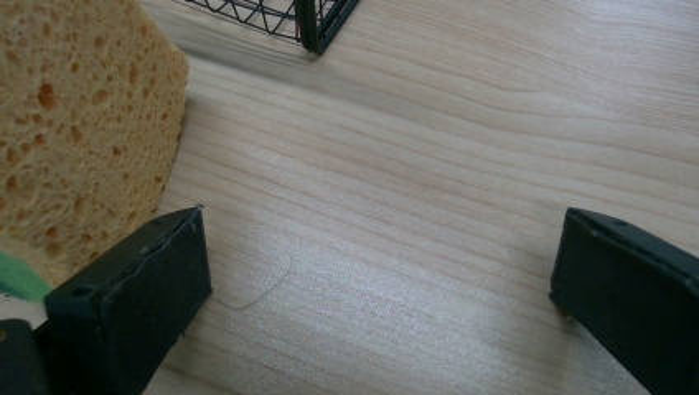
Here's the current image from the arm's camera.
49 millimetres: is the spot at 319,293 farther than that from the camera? Yes.
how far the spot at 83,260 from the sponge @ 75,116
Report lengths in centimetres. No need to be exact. My estimate is 3 centimetres.
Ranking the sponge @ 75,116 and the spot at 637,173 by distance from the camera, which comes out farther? My answer is the spot at 637,173.
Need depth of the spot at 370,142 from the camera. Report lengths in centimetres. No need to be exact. Maybe 12 centimetres.
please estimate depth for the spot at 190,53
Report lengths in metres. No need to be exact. It's roughly 0.14 metres from the lens.
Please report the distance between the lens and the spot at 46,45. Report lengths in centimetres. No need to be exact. Roughly 6 centimetres.
